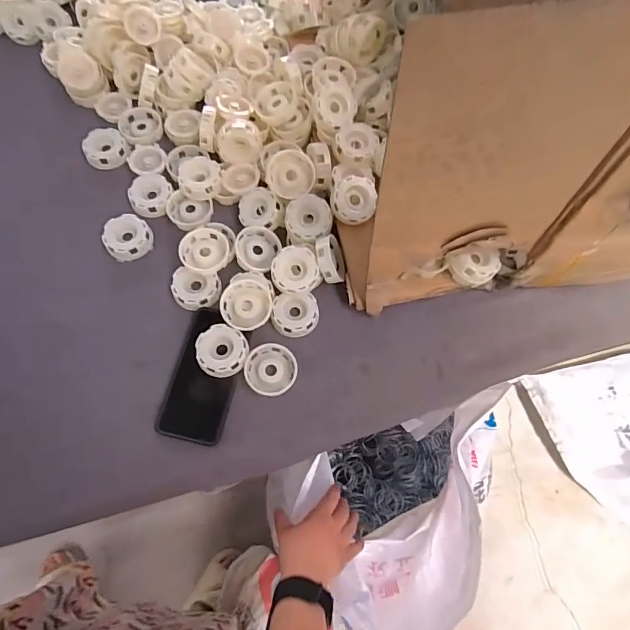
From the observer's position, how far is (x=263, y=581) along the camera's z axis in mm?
754

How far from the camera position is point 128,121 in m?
0.630

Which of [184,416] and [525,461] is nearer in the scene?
[184,416]

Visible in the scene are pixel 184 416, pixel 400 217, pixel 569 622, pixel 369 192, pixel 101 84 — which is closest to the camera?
pixel 400 217

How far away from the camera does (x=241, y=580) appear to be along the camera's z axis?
0.790 metres

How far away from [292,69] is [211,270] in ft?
1.005

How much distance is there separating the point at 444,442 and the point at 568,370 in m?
0.569

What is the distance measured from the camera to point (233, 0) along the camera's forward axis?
709 millimetres

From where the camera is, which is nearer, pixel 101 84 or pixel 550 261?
pixel 550 261

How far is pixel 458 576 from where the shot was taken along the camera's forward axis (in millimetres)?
483

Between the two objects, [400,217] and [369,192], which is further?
[369,192]

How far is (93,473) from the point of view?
48.0 cm

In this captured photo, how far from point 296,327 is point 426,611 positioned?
356 millimetres

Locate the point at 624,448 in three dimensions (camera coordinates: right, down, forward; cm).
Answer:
(70.4, 30.4, 95.2)

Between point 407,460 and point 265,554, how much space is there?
0.358 metres

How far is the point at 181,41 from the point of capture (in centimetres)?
63.3

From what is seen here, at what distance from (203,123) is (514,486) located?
1022 mm

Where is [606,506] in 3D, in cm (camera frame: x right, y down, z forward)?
(67.8, 44.5, 97.4)

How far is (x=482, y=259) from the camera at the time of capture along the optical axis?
528 millimetres

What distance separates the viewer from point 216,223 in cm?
55.9

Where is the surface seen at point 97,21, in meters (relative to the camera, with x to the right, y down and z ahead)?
(-0.318, -0.428, 0.612)

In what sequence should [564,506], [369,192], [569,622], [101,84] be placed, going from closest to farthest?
[369,192], [101,84], [569,622], [564,506]

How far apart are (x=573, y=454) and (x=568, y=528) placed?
0.164 m
